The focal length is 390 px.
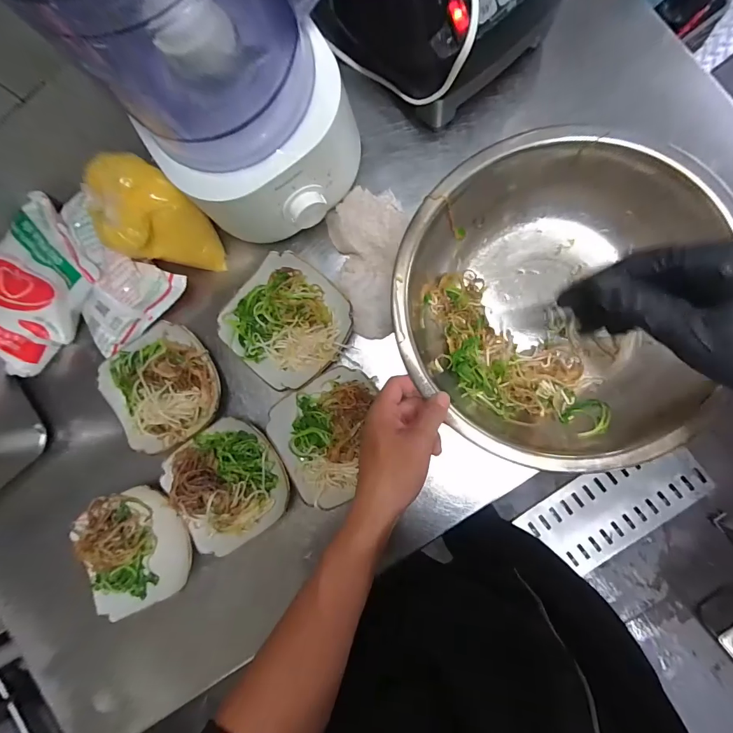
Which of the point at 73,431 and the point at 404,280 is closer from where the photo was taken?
the point at 404,280

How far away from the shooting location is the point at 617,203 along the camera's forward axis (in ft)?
1.331

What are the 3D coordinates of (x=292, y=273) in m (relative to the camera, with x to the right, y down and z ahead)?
(-0.087, -0.108, 0.456)

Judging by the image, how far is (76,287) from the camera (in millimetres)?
447

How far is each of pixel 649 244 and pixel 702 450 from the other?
41.20 inches

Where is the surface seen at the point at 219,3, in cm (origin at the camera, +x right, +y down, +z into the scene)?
(-11.2, -27.5, 29.6)

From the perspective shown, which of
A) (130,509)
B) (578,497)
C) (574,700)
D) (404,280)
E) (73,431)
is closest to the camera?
(574,700)

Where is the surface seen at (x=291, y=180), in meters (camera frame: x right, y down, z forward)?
(-0.072, -0.178, 0.373)

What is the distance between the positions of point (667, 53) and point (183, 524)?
2.560 ft

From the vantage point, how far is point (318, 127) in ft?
1.182

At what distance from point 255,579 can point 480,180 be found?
0.530 metres

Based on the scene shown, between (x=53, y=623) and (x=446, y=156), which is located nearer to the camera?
(x=446, y=156)

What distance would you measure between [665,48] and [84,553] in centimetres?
88.6

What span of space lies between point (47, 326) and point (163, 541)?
30.9 centimetres

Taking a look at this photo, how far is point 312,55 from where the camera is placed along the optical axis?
0.357 meters

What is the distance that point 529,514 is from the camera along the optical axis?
121.4 cm

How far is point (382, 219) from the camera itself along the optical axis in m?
0.449

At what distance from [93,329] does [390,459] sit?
16.31 inches

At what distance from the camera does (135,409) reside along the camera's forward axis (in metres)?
0.470

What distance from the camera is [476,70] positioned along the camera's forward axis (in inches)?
16.33

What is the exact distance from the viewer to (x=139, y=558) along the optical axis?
47.4 centimetres

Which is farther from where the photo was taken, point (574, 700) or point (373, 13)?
point (373, 13)

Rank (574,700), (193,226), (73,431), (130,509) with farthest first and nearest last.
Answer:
(73,431) → (130,509) → (193,226) → (574,700)
